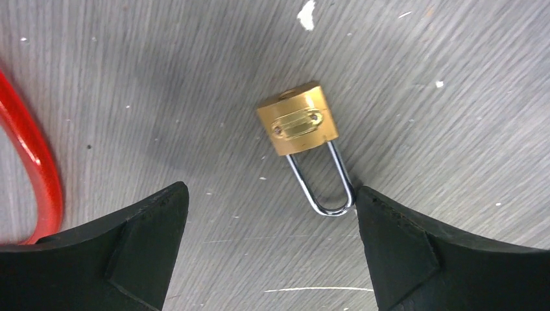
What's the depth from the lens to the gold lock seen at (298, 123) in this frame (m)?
About 0.121 m.
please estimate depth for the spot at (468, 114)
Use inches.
About 4.9 in.
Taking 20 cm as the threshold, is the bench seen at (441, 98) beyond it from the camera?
No.
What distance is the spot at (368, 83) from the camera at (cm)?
About 12.2 cm.
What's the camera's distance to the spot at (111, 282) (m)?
About 0.080 m.
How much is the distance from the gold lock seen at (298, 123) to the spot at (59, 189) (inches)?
About 6.1 in.
